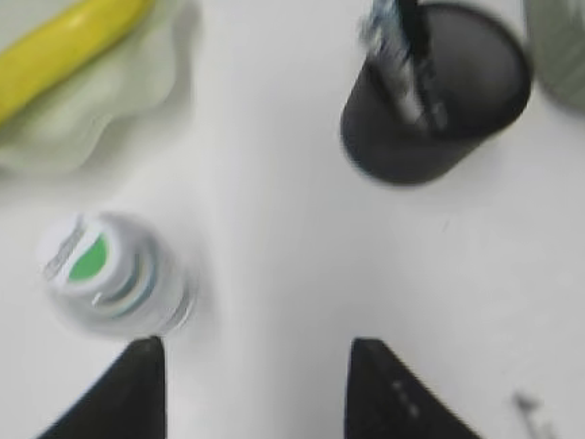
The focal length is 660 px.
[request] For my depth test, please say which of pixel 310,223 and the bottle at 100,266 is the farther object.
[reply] pixel 310,223
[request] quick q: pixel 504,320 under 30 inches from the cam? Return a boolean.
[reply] true
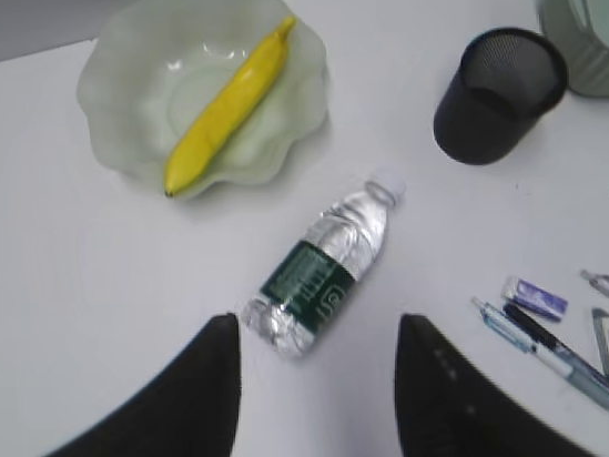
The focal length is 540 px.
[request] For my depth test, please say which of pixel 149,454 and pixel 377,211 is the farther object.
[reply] pixel 377,211
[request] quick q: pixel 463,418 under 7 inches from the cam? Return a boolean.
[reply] true
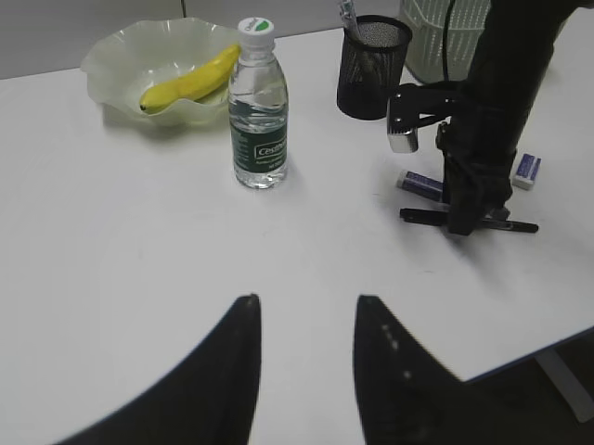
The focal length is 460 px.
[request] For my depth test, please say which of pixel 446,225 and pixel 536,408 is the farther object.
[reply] pixel 536,408
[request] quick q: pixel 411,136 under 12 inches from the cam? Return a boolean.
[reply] false
